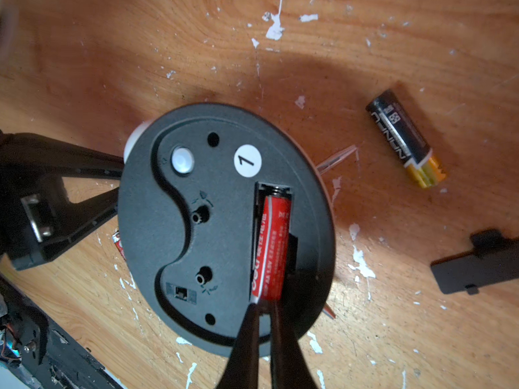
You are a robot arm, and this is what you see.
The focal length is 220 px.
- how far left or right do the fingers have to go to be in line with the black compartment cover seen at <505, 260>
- 11.7 centimetres to the right
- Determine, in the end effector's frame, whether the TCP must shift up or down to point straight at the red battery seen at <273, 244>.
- up
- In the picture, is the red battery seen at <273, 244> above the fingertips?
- yes
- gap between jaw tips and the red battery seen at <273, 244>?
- 2.9 centimetres
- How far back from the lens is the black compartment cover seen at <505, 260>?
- 10.9 centimetres
